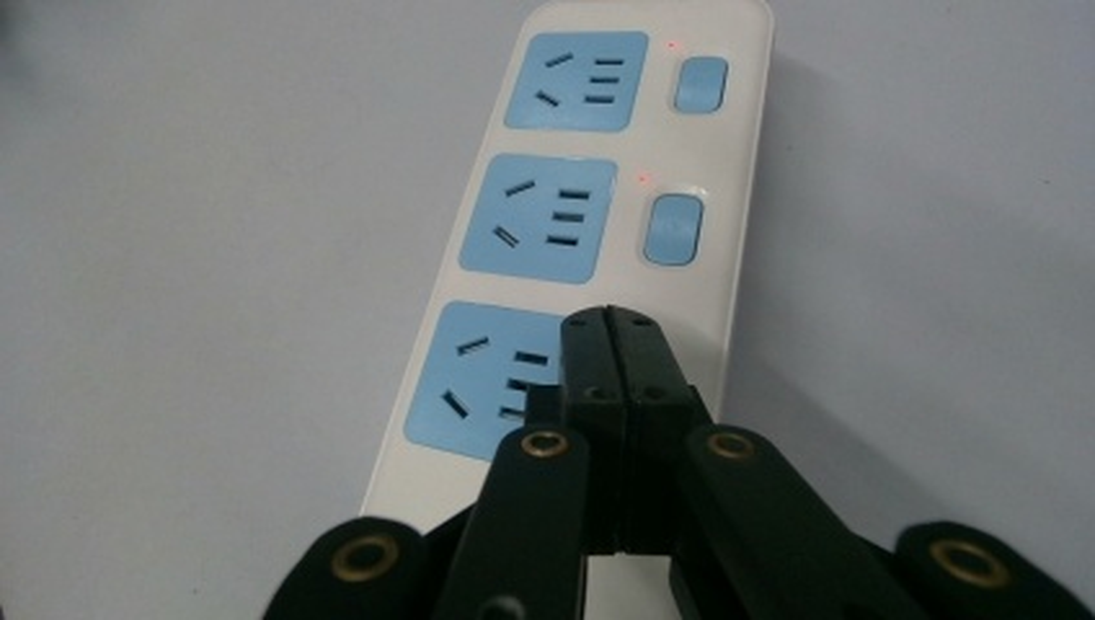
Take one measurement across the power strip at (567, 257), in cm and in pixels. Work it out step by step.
Actual size ≈ 7.0 cm
Endpoints: (456, 222), (731, 310)
Size in the image = √((731 - 456)² + (310 - 222)²) = 289 px
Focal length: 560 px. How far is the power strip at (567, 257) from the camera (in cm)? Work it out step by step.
Depth = focal length · actual size / size in the image = 560 · 7.0 / 289 = 13.6 cm
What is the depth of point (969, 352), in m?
0.130
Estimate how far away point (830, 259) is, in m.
0.146
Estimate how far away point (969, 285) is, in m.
0.135
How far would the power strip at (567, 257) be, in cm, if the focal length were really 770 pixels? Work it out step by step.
Depth = focal length · actual size / size in the image = 770 · 7.0 / 289 = 18.7 cm
